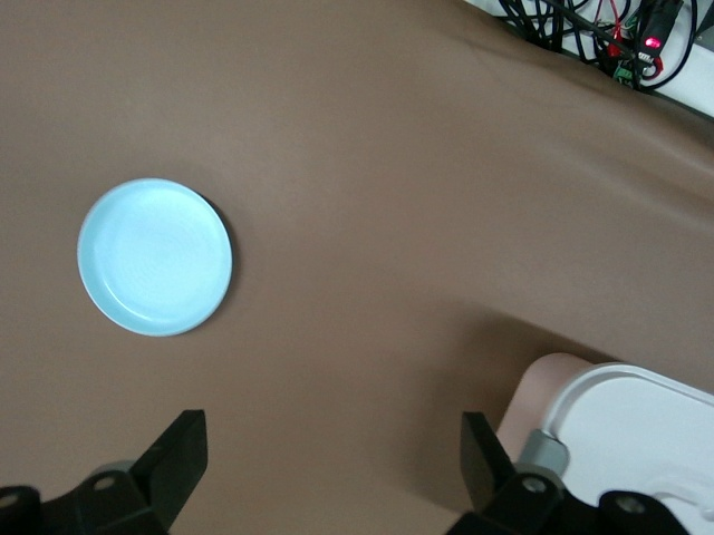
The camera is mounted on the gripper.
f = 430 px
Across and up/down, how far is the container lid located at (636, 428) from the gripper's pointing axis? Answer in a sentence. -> It's 0.251 meters right and 0.093 meters down in the gripper's frame.
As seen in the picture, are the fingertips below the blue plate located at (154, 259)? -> Yes.
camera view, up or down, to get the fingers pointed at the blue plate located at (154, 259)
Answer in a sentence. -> Nudge it up.
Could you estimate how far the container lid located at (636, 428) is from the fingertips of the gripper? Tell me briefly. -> 0.336 meters, roughly.
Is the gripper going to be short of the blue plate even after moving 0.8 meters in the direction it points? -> no
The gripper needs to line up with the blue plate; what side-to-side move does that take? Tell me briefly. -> 0.240 meters left, more or less.
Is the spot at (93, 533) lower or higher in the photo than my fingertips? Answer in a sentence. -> The spot at (93, 533) is lower in the photo.
